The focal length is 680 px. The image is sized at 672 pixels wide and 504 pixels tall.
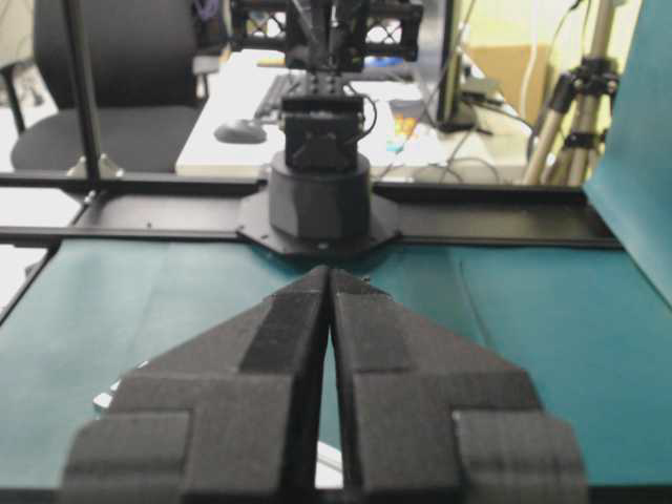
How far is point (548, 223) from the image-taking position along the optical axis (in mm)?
875

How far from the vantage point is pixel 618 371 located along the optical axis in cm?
61.3

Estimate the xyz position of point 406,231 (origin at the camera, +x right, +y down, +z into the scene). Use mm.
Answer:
(93, -38, 850)

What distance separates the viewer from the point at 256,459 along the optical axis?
68mm

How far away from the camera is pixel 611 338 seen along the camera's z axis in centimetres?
65.6

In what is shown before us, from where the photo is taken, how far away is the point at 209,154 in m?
1.16

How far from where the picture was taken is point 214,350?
0.312 feet

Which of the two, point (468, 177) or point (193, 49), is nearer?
point (468, 177)

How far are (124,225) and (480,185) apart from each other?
0.48 m

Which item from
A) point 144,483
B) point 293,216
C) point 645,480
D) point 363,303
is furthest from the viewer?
point 293,216

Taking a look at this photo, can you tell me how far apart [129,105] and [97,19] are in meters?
0.23

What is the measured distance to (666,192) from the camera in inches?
29.93

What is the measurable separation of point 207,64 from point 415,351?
1685mm

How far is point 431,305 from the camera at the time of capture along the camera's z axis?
70.2 centimetres

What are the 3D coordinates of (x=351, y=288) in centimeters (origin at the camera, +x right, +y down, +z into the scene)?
(0.4, 0.5, 13.4)

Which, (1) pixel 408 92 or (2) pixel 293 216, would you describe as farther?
(1) pixel 408 92

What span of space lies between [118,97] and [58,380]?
4.469ft

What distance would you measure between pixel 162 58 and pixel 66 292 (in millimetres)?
1206

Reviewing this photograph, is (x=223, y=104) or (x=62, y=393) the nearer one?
(x=62, y=393)

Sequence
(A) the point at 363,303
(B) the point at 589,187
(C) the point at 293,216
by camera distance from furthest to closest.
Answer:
1. (B) the point at 589,187
2. (C) the point at 293,216
3. (A) the point at 363,303

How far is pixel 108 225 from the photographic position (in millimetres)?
850

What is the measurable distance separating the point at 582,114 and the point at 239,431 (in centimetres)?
108.6

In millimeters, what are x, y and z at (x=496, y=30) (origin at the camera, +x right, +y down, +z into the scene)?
(590, -833, 2454)
